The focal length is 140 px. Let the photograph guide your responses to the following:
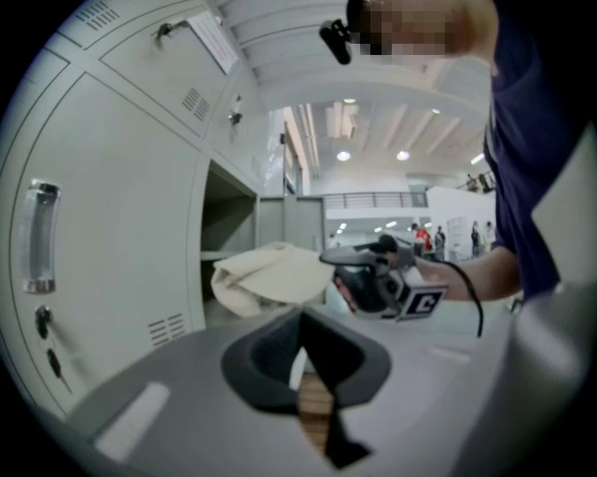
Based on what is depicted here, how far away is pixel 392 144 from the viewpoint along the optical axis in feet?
15.15

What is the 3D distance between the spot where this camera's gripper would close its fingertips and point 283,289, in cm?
8.5

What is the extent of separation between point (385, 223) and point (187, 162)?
21.077 feet

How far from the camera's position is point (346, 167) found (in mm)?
5531

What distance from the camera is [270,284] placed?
192 mm

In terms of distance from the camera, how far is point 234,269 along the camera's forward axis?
0.633 ft

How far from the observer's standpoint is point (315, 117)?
3452 mm

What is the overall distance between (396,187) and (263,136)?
21.668ft

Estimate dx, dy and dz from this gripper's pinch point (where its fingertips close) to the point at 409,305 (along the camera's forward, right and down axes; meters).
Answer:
(0.028, 0.129, 0.030)

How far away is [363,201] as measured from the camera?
5479 millimetres

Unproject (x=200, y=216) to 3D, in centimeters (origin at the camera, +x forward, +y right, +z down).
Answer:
(24.4, -19.7, -4.3)

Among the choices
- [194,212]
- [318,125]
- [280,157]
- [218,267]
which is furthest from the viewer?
[318,125]

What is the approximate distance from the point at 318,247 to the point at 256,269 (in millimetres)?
329

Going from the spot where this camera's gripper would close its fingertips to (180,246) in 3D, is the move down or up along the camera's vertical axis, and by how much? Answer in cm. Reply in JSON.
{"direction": "up", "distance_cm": 3.9}

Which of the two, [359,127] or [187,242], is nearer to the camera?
[187,242]

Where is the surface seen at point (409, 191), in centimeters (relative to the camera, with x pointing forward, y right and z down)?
(502.9, 485.1, -205.8)

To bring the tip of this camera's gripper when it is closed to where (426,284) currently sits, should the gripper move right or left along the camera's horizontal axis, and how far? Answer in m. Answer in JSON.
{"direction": "right", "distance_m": 0.146}

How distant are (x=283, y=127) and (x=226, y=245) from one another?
260.8 centimetres

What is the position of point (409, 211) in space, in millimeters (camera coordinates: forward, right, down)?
(5005, 4717, -1126)

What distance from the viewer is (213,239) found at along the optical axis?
0.57 meters

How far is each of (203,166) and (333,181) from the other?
6.12m

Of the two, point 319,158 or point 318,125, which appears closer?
point 318,125

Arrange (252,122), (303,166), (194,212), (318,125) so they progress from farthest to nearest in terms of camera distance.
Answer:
(303,166) > (318,125) > (252,122) > (194,212)

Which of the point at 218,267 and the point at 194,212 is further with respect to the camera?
the point at 194,212

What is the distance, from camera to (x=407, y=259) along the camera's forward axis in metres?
0.17

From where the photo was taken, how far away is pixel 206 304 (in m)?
0.47

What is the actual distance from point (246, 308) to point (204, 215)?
58.9 centimetres
